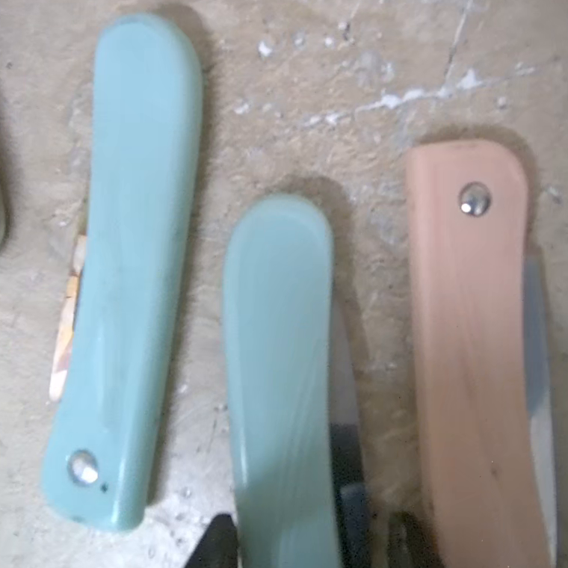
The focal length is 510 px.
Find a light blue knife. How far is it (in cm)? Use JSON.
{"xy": [144, 65], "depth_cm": 10.2}
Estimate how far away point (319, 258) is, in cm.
9.7
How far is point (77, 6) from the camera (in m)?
0.114
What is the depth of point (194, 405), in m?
0.108
